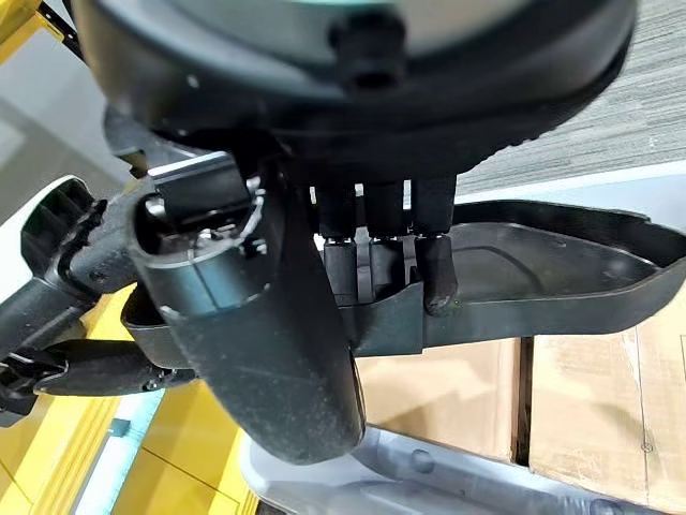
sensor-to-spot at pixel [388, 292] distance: 11.5 cm
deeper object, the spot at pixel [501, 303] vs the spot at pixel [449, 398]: the spot at pixel [449, 398]
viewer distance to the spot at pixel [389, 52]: 4.6 cm
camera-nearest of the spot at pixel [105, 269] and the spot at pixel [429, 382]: the spot at pixel [105, 269]
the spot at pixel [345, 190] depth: 10.8 cm
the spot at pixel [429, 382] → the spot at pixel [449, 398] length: 3.2 cm
